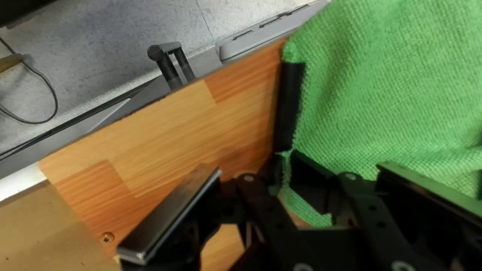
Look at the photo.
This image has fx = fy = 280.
- Distance between the cloth seen at [395, 94] and the black tape strip seen at [289, 105] please
(in centimeters) Number only.
= 5.9
- What's the camera's distance to the black tape strip in centimeters? Number only.
= 15.5
- What would the black tape strip measure tip to tip in centimeters? Number only.
= 5.0
